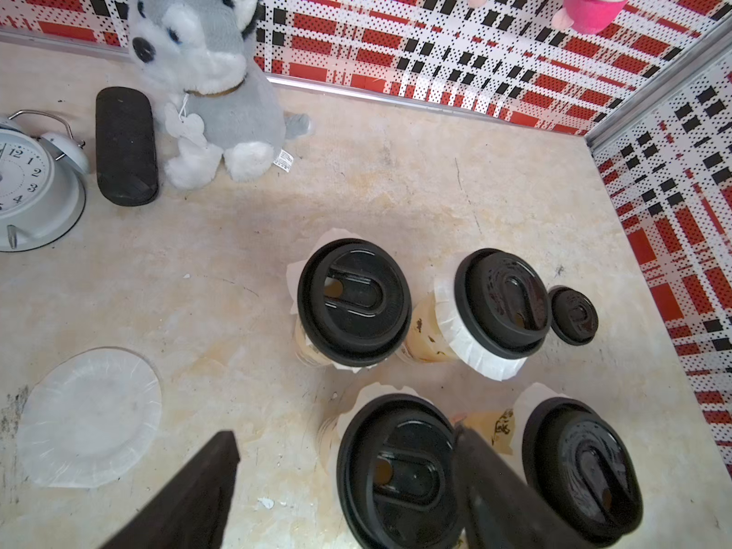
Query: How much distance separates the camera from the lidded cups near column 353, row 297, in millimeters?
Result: 219 millimeters
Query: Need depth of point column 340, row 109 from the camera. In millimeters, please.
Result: 530 millimeters
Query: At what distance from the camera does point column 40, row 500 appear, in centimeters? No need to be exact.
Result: 25 centimeters
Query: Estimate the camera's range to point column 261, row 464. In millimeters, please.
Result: 320 millimeters
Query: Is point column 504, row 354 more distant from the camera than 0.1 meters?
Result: yes
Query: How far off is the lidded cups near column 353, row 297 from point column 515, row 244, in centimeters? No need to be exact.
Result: 43 centimeters
